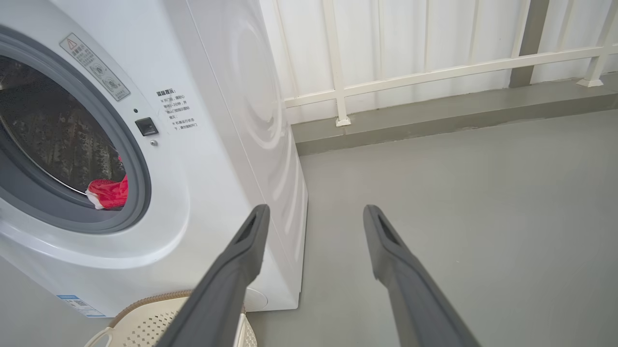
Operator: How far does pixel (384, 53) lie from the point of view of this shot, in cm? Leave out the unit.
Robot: 98.8
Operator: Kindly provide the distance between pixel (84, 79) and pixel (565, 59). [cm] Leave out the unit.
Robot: 145.9
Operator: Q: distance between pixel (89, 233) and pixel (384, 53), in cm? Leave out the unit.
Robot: 110.2
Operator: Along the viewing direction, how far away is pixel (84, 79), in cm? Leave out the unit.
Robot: 26.6
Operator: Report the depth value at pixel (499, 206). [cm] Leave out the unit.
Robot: 61.5
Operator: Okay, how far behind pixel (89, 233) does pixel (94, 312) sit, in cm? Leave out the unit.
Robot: 14.3
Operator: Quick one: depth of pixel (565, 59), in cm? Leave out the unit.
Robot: 88.1
